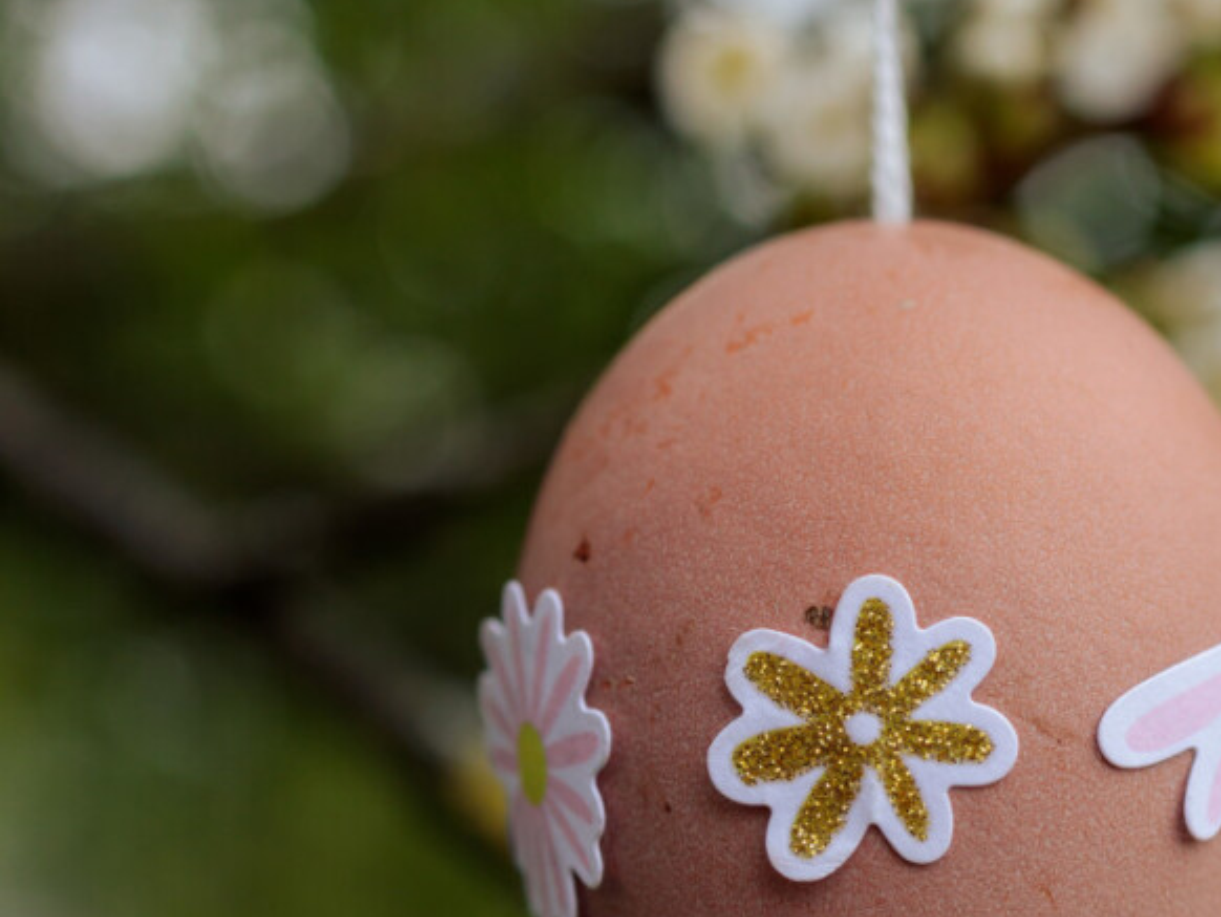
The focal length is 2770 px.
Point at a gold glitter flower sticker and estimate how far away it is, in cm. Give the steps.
Location: (859, 733)
Endpoints: (739, 804), (995, 643)
Span in the image = sqrt((995 - 739)**2 + (804 - 643)**2) = 302 px
Physical span ~ 1.6 cm
Depth = focal length * physical span / span in the image = 2770 * 1.6 / 302 = 14.7 cm
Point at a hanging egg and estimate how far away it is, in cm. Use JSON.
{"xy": [903, 737], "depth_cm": 14.4}
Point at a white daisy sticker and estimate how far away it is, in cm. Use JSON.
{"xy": [546, 750], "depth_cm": 15.5}
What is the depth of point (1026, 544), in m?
0.147
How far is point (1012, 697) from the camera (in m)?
0.145
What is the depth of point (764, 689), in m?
0.145
